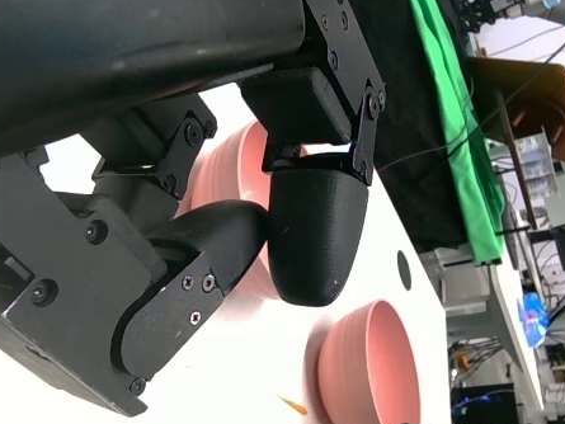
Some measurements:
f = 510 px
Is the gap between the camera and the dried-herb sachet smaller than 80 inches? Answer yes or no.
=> I'd need a view that shows the dried-herb sachet, and this one doesn't.
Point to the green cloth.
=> column 434, row 65
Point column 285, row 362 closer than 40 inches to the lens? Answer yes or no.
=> yes
